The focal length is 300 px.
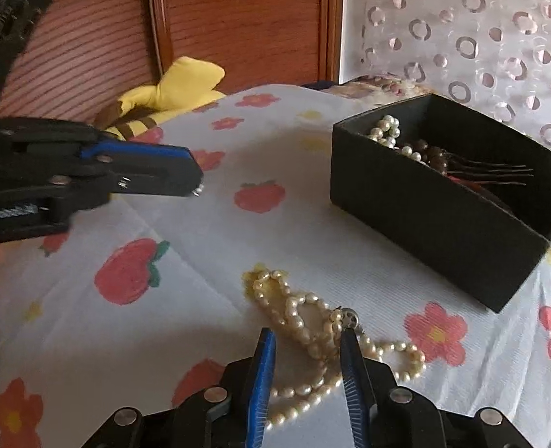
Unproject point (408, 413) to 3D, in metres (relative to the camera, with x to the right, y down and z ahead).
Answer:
(0.033, 0.048, 0.060)

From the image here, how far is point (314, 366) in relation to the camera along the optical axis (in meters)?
0.117

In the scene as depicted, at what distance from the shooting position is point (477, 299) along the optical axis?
0.132 m

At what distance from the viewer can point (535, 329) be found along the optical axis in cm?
11.2

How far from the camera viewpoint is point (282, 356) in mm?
123

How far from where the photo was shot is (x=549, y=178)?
0.475 ft

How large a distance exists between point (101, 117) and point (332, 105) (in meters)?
0.466

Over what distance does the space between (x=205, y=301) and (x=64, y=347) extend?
0.306ft

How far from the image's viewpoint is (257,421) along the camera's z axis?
0.070m

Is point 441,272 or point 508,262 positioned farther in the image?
point 441,272

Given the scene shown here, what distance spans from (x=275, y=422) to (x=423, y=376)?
67mm

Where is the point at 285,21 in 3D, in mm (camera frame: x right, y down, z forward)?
(14, -738, 912)

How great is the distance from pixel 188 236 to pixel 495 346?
187 millimetres

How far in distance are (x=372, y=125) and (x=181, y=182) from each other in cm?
12.3

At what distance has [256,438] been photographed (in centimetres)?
6.5

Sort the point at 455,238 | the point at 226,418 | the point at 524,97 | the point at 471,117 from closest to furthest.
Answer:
the point at 226,418, the point at 455,238, the point at 471,117, the point at 524,97

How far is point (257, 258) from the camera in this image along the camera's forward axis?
0.547ft

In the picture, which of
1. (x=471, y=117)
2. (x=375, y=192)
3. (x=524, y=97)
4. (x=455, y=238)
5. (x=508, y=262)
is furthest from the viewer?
(x=524, y=97)

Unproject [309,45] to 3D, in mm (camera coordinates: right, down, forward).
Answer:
(113, -724, 1051)

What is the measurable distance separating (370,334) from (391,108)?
0.148m

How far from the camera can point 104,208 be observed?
0.221m

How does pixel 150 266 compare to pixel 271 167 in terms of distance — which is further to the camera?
pixel 271 167

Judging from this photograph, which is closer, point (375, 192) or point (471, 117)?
point (375, 192)
